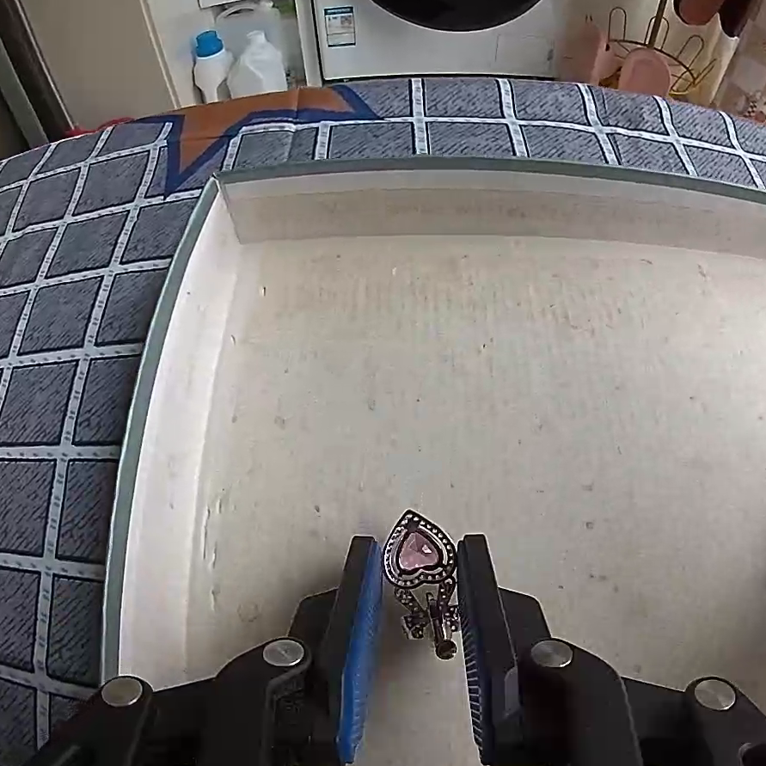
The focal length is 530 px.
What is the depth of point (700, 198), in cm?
16.3
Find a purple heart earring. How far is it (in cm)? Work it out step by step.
Location: (416, 555)
Edges: (418, 513), (420, 638)
Size in pixels = sqrt((420 - 418)^2 + (638 - 513)^2) = 125 px
Real size: about 3.2 cm
Depth = focal length * real size / size in pixels = 530 * 3.2 / 125 = 13.6 cm
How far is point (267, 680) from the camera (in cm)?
6.8
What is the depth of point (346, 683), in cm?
7.1
